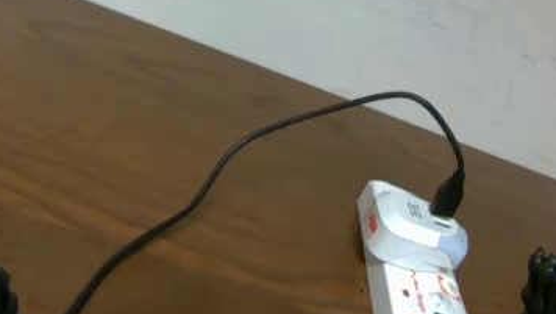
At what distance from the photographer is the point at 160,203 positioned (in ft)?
1.169

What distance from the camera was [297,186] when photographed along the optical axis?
43.4 cm

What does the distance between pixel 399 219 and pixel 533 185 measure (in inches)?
13.38

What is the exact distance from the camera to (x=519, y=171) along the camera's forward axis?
639 mm

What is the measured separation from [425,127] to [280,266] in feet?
1.193

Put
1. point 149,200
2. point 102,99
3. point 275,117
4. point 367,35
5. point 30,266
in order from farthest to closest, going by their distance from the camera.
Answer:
point 367,35 → point 275,117 → point 102,99 → point 149,200 → point 30,266

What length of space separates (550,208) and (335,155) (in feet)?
0.882

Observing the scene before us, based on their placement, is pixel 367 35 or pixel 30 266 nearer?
pixel 30 266

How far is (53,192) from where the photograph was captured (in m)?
0.328

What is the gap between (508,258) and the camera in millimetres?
463

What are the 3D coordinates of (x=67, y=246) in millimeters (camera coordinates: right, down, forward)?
(-125, 53, 298)

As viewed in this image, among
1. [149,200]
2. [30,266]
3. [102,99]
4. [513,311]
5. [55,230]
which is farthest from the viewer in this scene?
[102,99]

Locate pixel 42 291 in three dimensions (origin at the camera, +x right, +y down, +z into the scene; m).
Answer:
(-0.126, 0.072, 0.269)

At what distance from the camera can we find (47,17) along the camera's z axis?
1.699 feet

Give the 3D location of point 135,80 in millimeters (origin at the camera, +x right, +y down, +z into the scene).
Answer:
(-137, -74, 479)

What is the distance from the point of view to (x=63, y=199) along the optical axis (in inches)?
12.82

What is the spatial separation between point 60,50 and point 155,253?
25.9 cm

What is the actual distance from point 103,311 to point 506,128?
1.769ft

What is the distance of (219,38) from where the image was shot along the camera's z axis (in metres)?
0.602

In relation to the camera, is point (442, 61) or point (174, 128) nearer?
point (174, 128)

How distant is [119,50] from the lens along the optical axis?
51.5 centimetres

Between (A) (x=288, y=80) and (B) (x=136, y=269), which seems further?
(A) (x=288, y=80)

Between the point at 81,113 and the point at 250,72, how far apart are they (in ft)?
0.752
